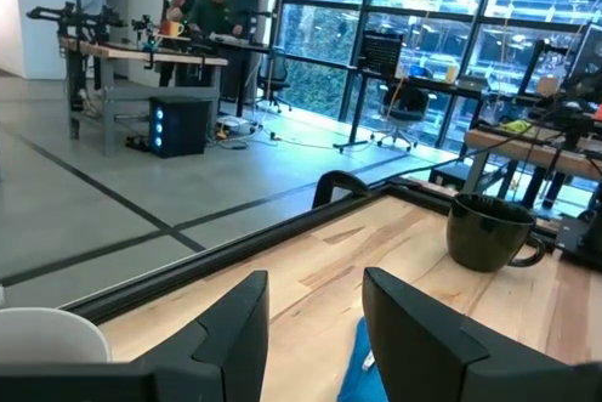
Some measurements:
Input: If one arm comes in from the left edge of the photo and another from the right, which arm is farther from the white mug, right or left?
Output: Right
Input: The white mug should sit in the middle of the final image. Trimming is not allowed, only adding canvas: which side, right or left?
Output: Left
